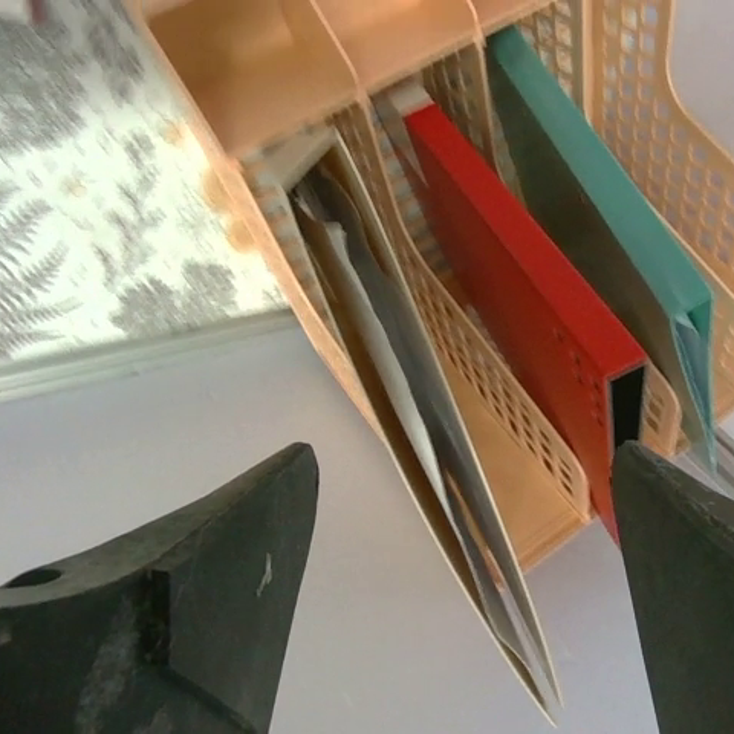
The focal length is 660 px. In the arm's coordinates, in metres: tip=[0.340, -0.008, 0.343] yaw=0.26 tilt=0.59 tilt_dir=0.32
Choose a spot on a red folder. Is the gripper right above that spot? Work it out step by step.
Red folder: at (575, 355)
Spot straight below the gripper: (97, 4)
Offset right in the picture ≈ 0.098 m
Offset up in the picture ≈ -0.081 m
Picture right, in the arm's axes = (cos(yaw), sin(yaw)) = (cos(0.26), sin(0.26)) = (0.966, 0.257)
Picture up, in the arm's axes = (-sin(yaw), cos(yaw)) = (-0.257, 0.966)
Move = offset right × picture right + offset up × picture up = 0.098 × (0.966, 0.257) + (-0.081) × (-0.257, 0.966) = (0.115, -0.053) m
New position = tip + move = (0.340, -0.008) + (0.115, -0.053) = (0.455, -0.061) m
Length of the move = √(0.115² + (-0.053)²) = 0.127 m
Lined up (within 0.02 m)? 0.127 ≥ 0.02, so no
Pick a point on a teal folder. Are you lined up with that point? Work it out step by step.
Teal folder: at (592, 213)
Spot straight below the gripper: (97, 4)
Offset right in the picture ≈ 0.166 m
Offset up in the picture ≈ -0.073 m
Picture right, in the arm's axes = (cos(yaw), sin(yaw)) = (cos(0.26), sin(0.26)) = (0.966, 0.257)
Picture up, in the arm's axes = (-sin(yaw), cos(yaw)) = (-0.257, 0.966)
Move = offset right × picture right + offset up × picture up = 0.166 × (0.966, 0.257) + (-0.073) × (-0.257, 0.966) = (0.179, -0.028) m
New position = tip + move = (0.340, -0.008) + (0.179, -0.028) = (0.519, -0.036) m
Length of the move = √(0.179² + (-0.028)²) = 0.181 m
Lined up (within 0.02 m)? 0.181 ≥ 0.02, so no
